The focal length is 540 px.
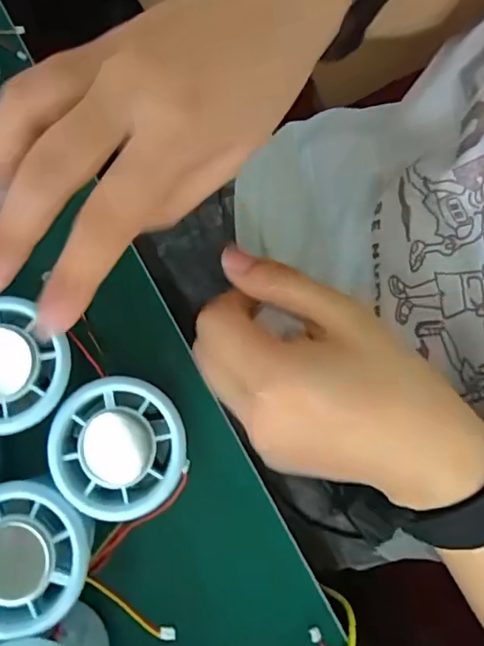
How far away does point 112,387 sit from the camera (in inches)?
9.13

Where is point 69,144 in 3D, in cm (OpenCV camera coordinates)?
(-5.7, -5.9, 17.0)

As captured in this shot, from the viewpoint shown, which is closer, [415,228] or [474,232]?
[474,232]

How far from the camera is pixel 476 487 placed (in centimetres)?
23.5

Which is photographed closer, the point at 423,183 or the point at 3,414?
the point at 3,414

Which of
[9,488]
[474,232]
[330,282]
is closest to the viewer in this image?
[9,488]

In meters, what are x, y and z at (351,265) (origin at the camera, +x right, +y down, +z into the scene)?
(0.073, -0.041, 0.376)

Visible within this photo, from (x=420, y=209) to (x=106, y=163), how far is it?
20.6cm

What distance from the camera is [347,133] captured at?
1.291 feet

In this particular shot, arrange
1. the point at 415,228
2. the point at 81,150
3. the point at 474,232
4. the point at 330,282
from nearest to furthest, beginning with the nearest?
the point at 81,150, the point at 474,232, the point at 415,228, the point at 330,282

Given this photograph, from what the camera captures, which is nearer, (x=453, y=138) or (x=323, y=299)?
(x=323, y=299)

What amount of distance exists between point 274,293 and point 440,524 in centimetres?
11.8

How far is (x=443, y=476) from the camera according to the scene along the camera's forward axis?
0.236 meters

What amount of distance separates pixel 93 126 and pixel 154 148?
0.022m

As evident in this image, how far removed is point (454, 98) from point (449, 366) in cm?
14.8

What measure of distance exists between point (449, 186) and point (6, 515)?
0.260 meters

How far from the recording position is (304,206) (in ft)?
1.369

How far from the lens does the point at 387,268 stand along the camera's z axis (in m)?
0.342

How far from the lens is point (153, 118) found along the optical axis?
172 mm

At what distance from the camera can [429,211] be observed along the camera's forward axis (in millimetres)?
311

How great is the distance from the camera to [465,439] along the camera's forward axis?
0.230m

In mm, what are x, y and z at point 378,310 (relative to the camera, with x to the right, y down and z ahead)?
(84, -9, 351)
